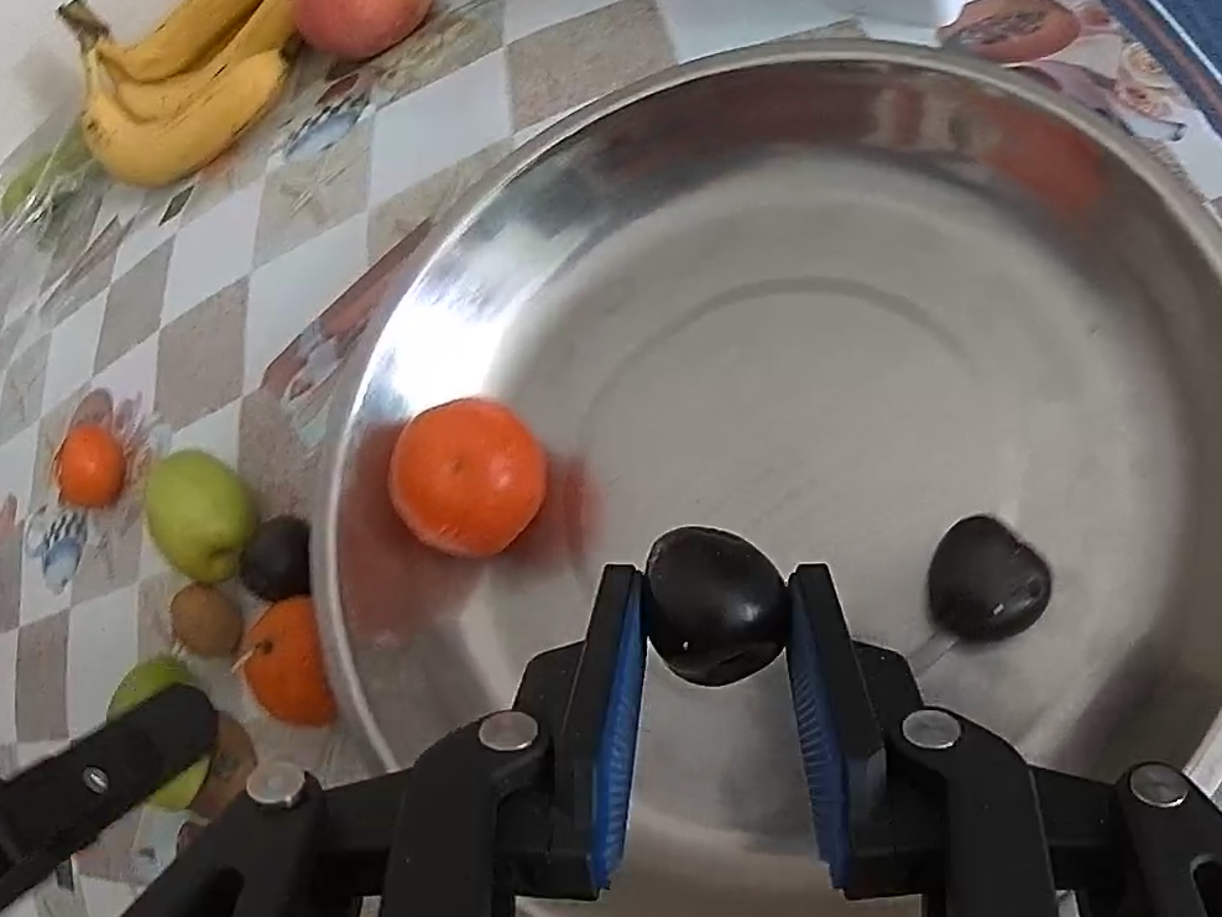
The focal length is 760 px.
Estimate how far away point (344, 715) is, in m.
0.153
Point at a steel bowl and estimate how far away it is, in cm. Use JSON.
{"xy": [830, 298], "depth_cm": 20.1}
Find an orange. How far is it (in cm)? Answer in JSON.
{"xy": [465, 472], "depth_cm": 17.4}
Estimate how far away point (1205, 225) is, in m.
0.143
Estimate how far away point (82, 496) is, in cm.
24.2
